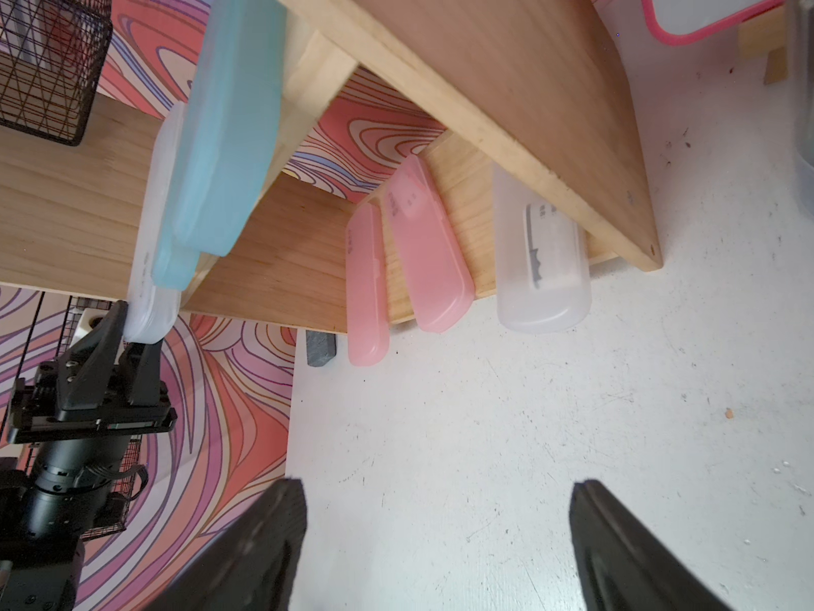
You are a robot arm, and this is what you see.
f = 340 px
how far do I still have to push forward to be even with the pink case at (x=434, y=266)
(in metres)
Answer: 0.280 m.
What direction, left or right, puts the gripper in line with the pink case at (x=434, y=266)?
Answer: Left.
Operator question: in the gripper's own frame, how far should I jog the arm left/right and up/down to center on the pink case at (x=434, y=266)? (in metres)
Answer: Left 0.012 m, then down 0.040 m.
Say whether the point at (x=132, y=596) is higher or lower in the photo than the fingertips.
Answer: Lower.
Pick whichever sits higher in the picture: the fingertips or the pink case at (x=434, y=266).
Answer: The pink case at (x=434, y=266).
